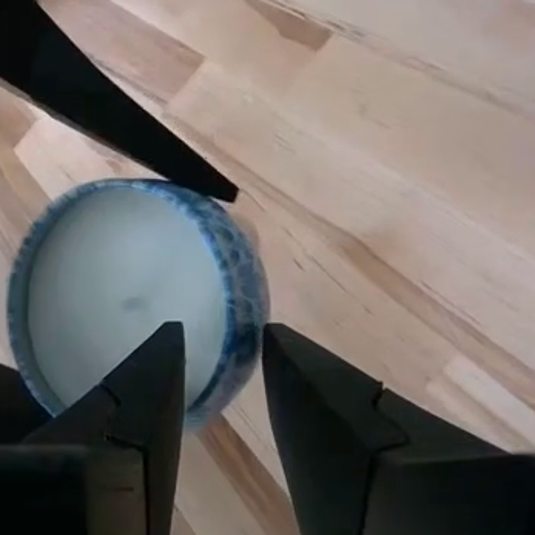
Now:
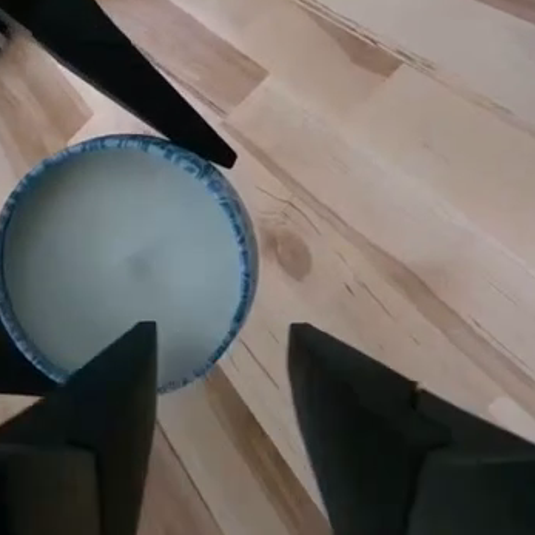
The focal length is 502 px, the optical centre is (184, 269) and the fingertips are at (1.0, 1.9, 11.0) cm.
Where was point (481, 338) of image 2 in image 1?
[432, 299]
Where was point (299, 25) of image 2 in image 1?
[230, 7]
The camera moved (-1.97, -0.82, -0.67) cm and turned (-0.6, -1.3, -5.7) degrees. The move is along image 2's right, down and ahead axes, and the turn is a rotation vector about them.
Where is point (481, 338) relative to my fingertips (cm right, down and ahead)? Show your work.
Same point in image 1: (432, 299)
Lens distortion: small
Corrected for the turn = (432, 299) rotated by (0.6, 1.3, 5.7) degrees = (442, 319)
Parallax in x = 442 - 481 = -39 px
Pixels from centre = 442 - 184 = 258 px
Depth = (focal length * move right - pixels from centre * move ahead) / parallax = (502 * (-1.97) - 258 * (-0.67)) / (-39) = (-988.94 - (-172.86)) / (-39) = -816.08 / (-39) = 20.9 cm
Right of the camera = (x - centre x) * depth / focal length = (481 - 184) * 20.9 / 502 = 12.4 cm
Down from the camera = (y - centre y) * depth / focal length = (338 - 269) * 20.9 / 502 = 2.9 cm
From the fingertips = (right, down, depth) - fingertips = (12.4, 2.9, 20.9) - (1.0, 1.9, 11.0) = (11.4, 1.0, 9.9) cm
Between the fingers? no
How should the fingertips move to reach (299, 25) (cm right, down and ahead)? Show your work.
Same point in image 1: (230, 7)
Lens distortion: small
Corrected for the turn = (230, 7) rotated by (0.6, 1.3, 5.7) degrees = (268, 6)
Parallax in x = 268 - 299 = -31 px
Pixels from centre = 268 - 184 = 84 px
Depth = (focal length * move right - pixels from centre * move ahead) / parallax = (502 * (-1.97) - 84 * (-0.67)) / (-31) = (-988.94 - (-56.28)) / (-31) = -932.66 / (-31) = 30.1 cm
Right of the camera = (x - centre x) * depth / focal length = (299 - 184) * 30.1 / 502 = 6.9 cm
Down from the camera = (y - centre y) * depth / focal length = (25 - 269) * 30.1 / 502 = -14.6 cm
From the fingertips = (right, down, depth) - fingertips = (6.9, -14.6, 30.1) - (1.0, 1.9, 11.0) = (5.9, -16.5, 19.1) cm
Between the fingers? no
